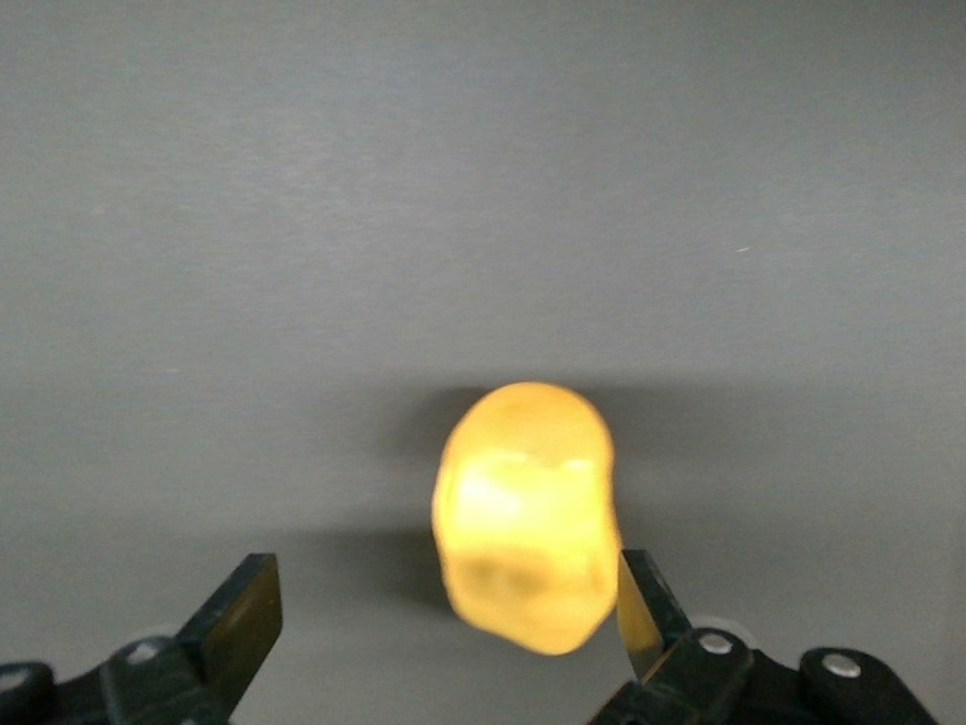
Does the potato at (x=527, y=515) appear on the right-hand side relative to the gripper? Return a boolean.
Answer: True
